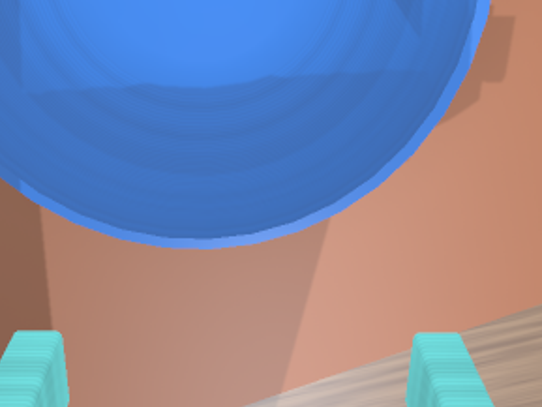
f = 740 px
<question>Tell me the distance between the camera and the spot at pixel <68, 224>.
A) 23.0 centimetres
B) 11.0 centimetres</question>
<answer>A) 23.0 centimetres</answer>
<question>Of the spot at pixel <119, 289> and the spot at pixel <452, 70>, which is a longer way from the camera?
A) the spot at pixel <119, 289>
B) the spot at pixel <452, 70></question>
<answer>A) the spot at pixel <119, 289></answer>
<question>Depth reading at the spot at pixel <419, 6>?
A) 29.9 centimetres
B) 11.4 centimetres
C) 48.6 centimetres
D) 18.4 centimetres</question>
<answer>D) 18.4 centimetres</answer>
